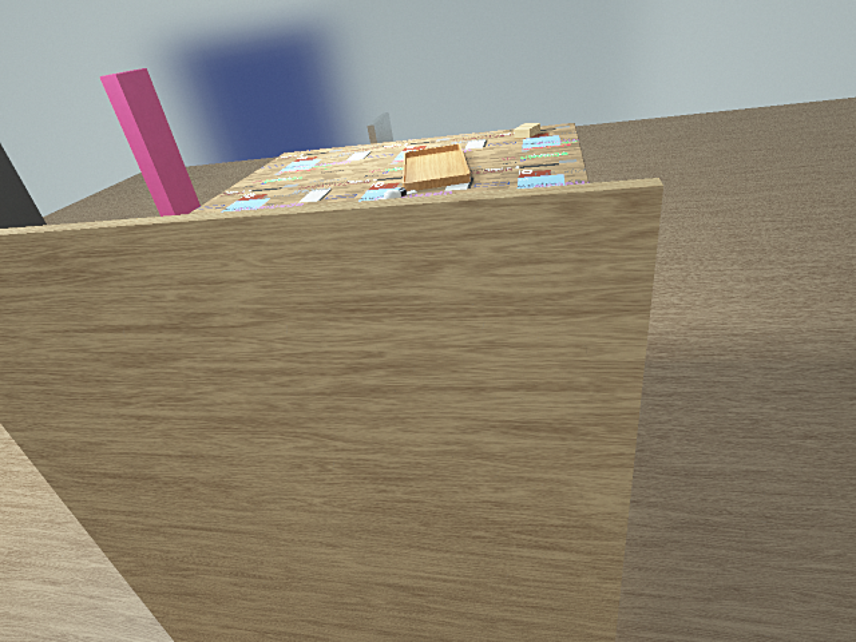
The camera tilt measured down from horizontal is 32°.
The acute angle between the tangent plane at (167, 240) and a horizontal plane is 90°.
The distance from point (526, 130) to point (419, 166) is 11.9 in.
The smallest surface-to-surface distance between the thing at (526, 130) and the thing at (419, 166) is 6.0 in.
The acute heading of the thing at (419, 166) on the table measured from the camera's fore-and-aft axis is 4°.
